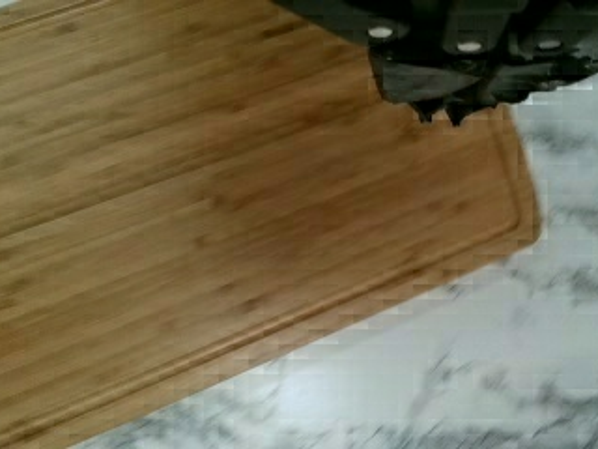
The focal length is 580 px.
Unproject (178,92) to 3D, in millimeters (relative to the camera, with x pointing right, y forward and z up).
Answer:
(-83, 407, 92)

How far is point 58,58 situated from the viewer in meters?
0.411

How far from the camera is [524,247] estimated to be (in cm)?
39.5

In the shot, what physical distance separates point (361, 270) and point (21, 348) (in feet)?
0.715

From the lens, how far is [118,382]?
0.370 m

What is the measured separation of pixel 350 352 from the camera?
1.281 ft

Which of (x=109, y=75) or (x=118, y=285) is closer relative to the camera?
(x=118, y=285)

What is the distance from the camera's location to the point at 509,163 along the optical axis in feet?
1.327

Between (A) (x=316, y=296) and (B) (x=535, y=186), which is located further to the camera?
(B) (x=535, y=186)

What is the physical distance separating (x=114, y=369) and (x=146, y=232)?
8.8 centimetres

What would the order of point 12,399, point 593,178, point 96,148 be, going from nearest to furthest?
point 12,399, point 96,148, point 593,178

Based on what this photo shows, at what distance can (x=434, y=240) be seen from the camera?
1.286 ft

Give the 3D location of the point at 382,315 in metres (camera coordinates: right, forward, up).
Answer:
(0.057, 0.396, -0.063)

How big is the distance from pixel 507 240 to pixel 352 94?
0.151 m

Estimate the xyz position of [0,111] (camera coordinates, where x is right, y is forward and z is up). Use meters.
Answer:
(-0.199, 0.402, 0.076)

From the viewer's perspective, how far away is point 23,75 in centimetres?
40.7

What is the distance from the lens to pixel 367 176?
39.9 centimetres

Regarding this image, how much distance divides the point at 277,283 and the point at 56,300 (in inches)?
5.44

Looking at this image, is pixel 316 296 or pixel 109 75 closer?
pixel 316 296

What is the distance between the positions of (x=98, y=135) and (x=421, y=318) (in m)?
0.253

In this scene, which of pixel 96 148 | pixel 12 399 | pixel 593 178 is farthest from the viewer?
pixel 593 178

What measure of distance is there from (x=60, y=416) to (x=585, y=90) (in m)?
0.438

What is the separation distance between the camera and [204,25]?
41.8cm
